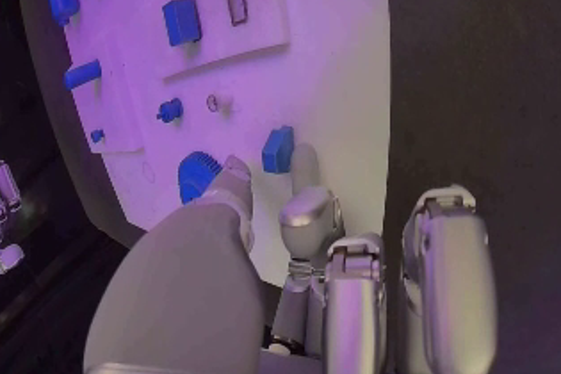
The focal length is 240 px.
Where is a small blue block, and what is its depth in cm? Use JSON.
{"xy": [276, 154], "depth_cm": 13.3}
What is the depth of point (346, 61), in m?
0.12
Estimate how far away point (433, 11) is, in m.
0.08
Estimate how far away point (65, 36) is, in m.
0.24
